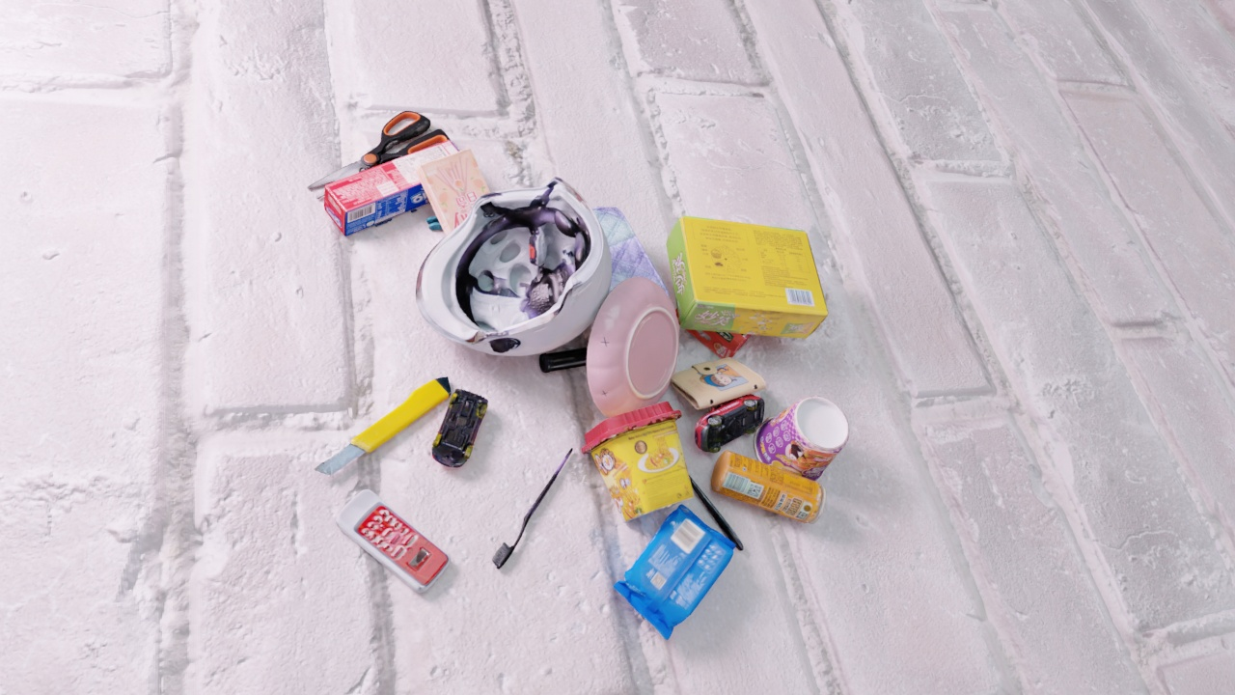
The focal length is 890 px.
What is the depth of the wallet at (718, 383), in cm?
124.2
